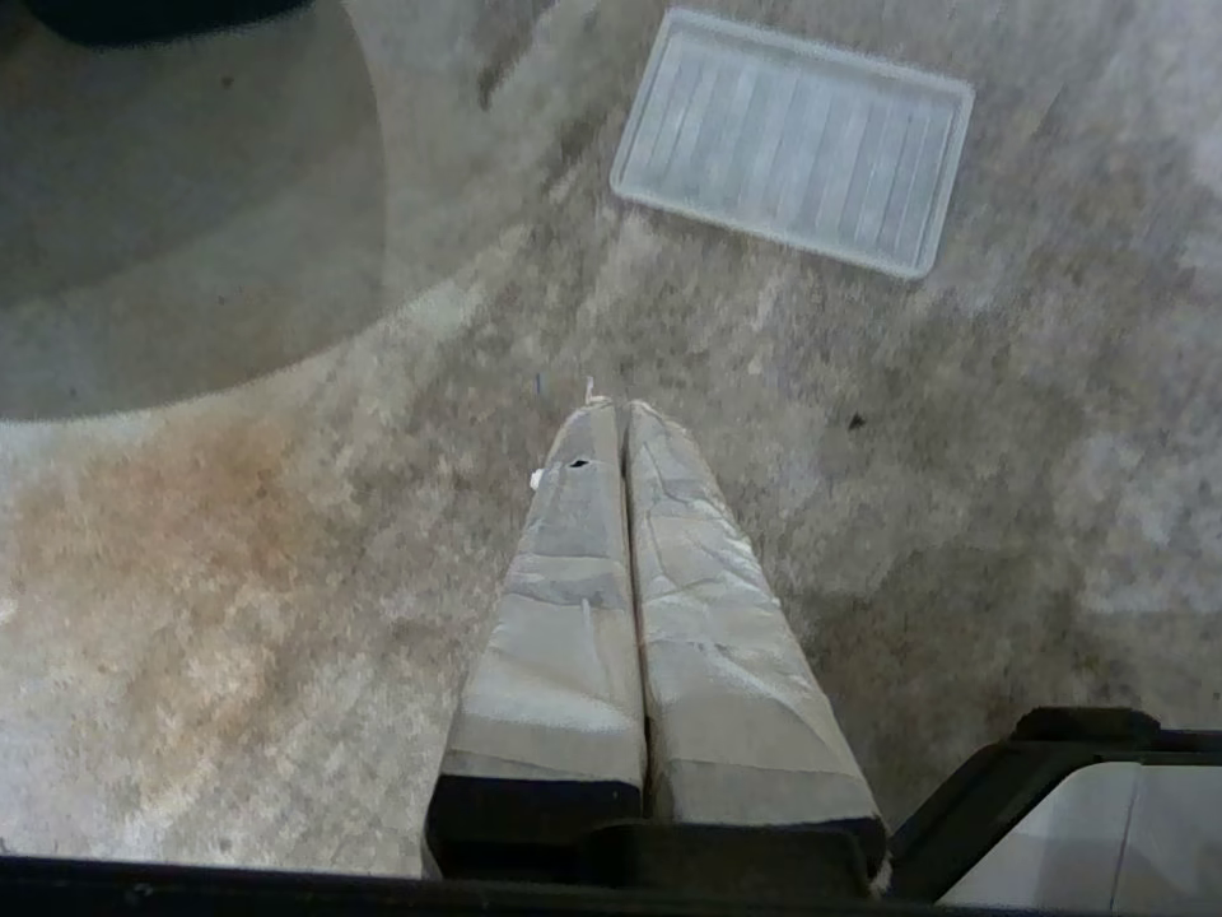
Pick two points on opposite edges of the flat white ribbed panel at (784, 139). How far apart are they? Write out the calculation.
Physical span ≈ 27.4 cm
Endpoints: (635, 99), (953, 185)
Apparent span = √((953 − 635)² + (185 − 99)²) = 329 px
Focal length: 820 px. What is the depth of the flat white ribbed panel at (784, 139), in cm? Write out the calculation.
Depth = focal length × physical span ÷ apparent span = 820 × 27.4 ÷ 329 = 68.3 cm
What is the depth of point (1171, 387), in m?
0.637
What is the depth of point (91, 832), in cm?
60.5
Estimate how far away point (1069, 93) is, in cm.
68.8
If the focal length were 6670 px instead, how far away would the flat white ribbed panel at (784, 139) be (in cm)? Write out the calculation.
Depth = focal length × physical span ÷ apparent span = 6670 × 27.4 ÷ 329 = 555.5 cm
